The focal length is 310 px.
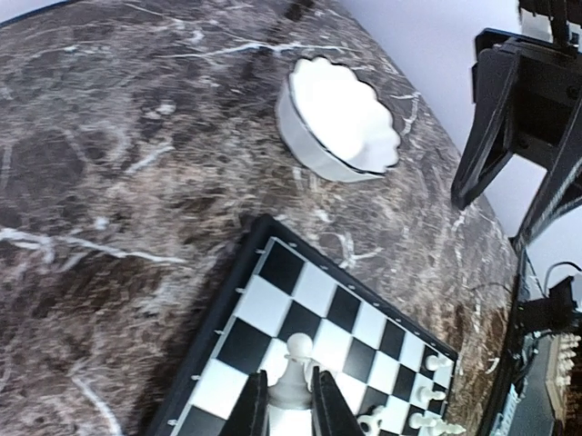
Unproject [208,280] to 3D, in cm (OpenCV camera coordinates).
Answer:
(-5.1, 4.2, 20.7)

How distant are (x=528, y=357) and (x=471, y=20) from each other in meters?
0.66

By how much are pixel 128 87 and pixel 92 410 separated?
0.777 feet

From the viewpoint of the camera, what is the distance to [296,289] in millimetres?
221

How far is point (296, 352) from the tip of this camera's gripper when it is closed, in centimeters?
1.2

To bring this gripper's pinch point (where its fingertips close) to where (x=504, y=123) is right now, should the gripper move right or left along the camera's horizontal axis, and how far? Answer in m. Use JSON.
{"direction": "right", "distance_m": 0.110}

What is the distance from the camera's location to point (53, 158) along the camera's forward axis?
17.2cm

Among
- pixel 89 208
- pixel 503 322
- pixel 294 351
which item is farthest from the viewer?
pixel 503 322

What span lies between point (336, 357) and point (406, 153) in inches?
11.53

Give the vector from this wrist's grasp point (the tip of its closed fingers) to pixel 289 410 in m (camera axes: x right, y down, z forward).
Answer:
(-0.001, -0.006, -0.024)

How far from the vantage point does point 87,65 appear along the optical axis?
204 mm

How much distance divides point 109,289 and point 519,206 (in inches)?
29.42

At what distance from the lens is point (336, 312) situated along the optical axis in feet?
0.76

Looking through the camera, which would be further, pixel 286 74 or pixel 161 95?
pixel 286 74

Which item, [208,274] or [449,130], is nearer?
[208,274]

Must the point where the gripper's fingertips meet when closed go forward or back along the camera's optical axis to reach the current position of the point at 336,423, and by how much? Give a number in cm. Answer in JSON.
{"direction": "back", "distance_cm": 3.1}

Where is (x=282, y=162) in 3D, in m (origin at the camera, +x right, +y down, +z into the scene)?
(-0.001, -0.051, 0.276)

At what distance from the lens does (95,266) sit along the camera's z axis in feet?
0.56

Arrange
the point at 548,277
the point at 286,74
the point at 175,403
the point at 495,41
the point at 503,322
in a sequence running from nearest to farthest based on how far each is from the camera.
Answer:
the point at 495,41
the point at 175,403
the point at 286,74
the point at 503,322
the point at 548,277

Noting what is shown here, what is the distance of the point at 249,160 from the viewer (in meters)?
0.26

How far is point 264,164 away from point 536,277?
0.76m

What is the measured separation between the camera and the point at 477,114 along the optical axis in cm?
11.6

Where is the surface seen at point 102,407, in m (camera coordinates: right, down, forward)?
(-0.109, 0.113, 0.142)

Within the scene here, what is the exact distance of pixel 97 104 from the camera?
0.20m

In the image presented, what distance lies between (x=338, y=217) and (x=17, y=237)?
0.859ft

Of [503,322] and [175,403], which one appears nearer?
[175,403]

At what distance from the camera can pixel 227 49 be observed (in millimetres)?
291
